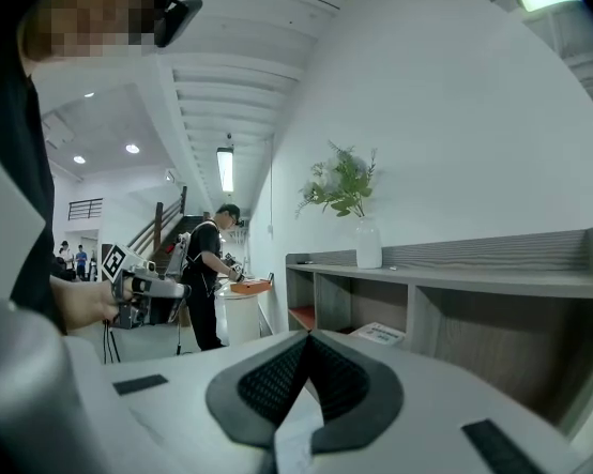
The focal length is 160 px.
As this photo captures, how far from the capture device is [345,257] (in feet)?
1.74

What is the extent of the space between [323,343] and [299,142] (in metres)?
1.19

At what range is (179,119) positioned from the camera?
55.33 inches

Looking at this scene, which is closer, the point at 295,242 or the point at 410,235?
the point at 410,235

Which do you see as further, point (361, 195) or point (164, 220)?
point (164, 220)

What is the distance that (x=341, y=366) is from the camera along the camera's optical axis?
61 millimetres

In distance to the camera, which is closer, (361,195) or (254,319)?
(361,195)

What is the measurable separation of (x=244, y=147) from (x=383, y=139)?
2.27m

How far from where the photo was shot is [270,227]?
1759 millimetres

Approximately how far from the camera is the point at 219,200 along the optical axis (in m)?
3.83

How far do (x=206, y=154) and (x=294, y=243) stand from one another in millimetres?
2200

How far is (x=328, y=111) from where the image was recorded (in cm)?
68.1

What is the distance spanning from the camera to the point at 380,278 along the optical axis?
24.2 centimetres

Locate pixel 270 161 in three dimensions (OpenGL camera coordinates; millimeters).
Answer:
(-344, 981, -1996)

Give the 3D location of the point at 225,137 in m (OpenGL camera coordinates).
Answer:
(-0.958, 1.332, -1.919)

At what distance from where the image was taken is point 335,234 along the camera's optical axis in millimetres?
614

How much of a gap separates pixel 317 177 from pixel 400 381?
435 millimetres
